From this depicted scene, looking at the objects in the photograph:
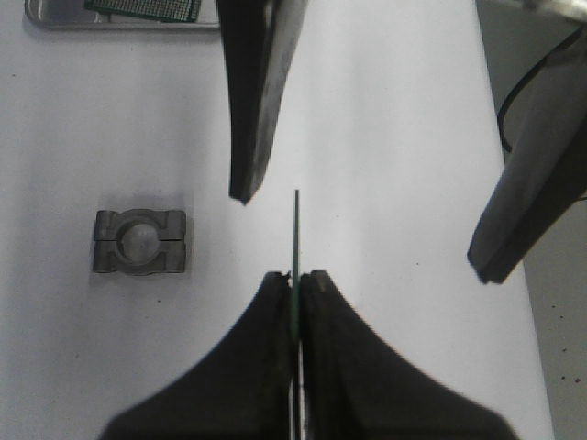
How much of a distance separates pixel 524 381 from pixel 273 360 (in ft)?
0.82

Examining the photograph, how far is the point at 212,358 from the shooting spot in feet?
0.26

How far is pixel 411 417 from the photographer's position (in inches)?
2.27

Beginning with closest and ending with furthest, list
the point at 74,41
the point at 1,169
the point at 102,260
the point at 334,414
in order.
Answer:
the point at 334,414, the point at 102,260, the point at 1,169, the point at 74,41

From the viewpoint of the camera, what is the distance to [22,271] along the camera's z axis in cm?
27.5

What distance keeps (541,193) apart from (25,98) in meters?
0.32

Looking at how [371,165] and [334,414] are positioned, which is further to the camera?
[371,165]

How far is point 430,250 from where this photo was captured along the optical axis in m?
0.29

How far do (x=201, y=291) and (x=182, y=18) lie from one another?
19.4 centimetres

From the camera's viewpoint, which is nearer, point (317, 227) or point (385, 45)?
point (317, 227)

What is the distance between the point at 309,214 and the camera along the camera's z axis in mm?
294

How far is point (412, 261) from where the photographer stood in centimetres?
28.8

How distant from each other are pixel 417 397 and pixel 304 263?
0.22 m

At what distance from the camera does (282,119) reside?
311mm

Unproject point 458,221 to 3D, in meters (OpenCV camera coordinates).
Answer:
(0.108, 0.014, 0.297)

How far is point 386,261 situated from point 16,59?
0.939 feet

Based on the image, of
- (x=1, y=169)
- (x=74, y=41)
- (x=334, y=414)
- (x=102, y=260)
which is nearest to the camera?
(x=334, y=414)

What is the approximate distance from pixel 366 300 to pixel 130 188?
16.7 cm

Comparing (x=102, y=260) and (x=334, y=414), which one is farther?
(x=102, y=260)

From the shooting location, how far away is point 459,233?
0.29m

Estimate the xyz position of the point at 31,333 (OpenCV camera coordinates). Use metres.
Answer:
(-0.154, 0.078, 0.266)

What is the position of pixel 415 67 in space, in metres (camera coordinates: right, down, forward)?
(0.088, -0.096, 0.327)

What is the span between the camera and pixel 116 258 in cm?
26.9
